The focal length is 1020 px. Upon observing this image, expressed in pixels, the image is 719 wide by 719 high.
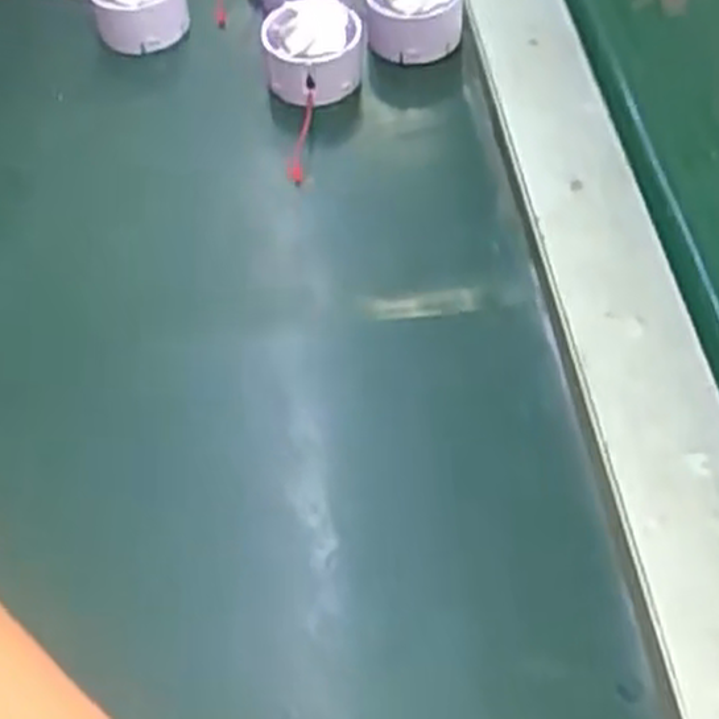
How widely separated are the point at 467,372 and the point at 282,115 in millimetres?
172

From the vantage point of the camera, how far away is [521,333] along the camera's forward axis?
1.338ft

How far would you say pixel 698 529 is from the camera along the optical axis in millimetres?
357

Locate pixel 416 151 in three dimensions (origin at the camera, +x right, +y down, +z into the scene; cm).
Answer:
(2.6, -9.7, 48.1)

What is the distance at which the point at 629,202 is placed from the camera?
452 millimetres

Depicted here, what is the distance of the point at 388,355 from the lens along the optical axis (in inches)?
15.88

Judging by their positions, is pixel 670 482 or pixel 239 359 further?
pixel 239 359

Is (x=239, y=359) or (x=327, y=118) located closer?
(x=239, y=359)

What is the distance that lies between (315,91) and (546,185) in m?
0.118

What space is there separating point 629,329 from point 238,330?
15.6cm

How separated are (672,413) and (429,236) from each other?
0.404 feet

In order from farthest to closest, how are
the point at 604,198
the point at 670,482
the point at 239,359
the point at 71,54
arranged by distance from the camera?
the point at 71,54 → the point at 604,198 → the point at 239,359 → the point at 670,482

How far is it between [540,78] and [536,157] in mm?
61

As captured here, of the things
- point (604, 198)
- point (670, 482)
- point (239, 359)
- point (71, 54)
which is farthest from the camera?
point (71, 54)

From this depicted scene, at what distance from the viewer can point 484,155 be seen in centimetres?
47.4

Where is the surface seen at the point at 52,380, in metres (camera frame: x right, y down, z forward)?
(-0.122, 0.008, 0.398)

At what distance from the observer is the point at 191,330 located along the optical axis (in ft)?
1.363

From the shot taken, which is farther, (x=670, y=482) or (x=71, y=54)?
(x=71, y=54)

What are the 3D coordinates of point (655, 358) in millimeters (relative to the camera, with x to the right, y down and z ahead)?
(113, -1, 403)

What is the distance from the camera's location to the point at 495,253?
431 millimetres

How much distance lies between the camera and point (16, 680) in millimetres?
292

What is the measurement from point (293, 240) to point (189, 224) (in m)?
0.049

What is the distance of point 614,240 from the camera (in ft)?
1.443
